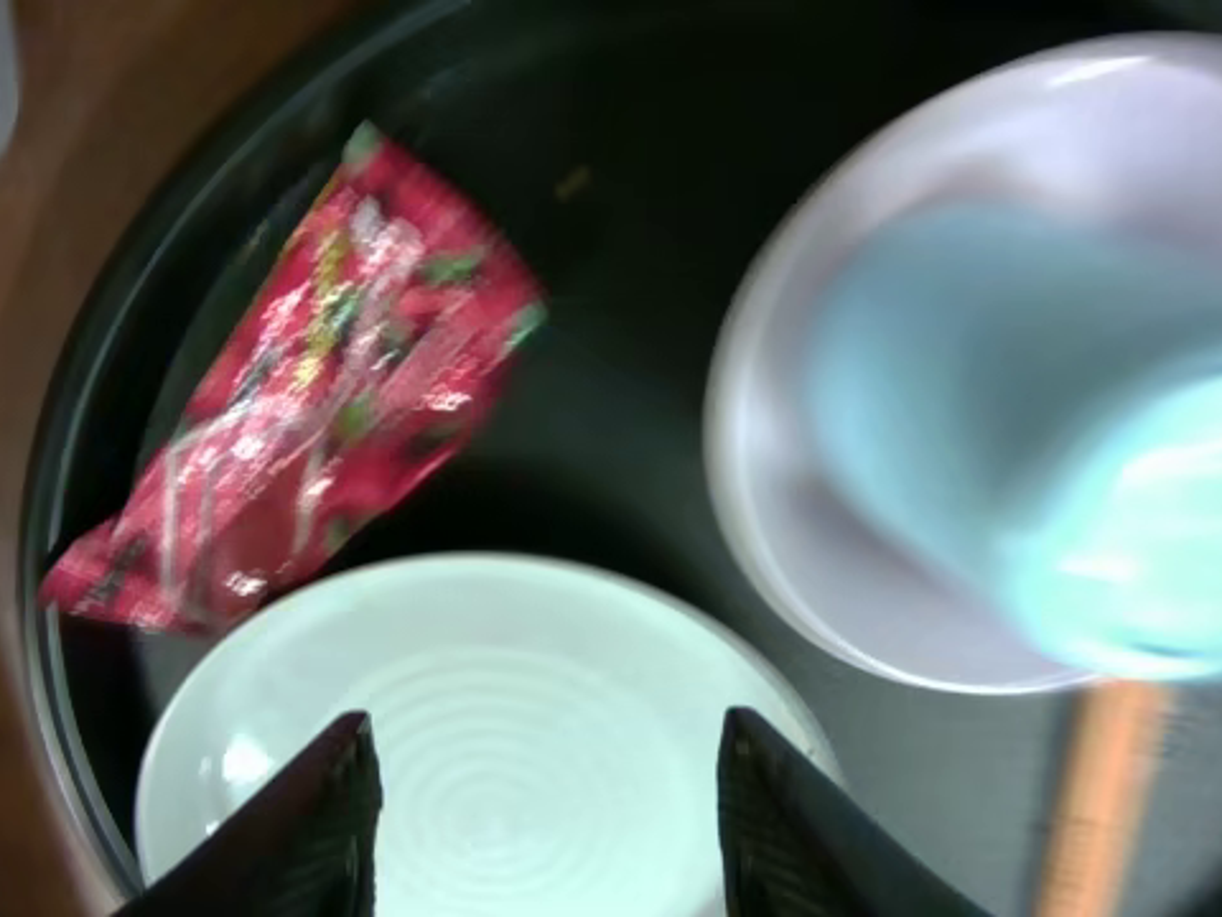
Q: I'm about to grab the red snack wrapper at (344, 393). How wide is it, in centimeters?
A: The red snack wrapper at (344, 393) measures 5.1 cm across.
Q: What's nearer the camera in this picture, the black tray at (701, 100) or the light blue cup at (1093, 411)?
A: The nearer to the camera, of the black tray at (701, 100) and the light blue cup at (1093, 411), is the light blue cup.
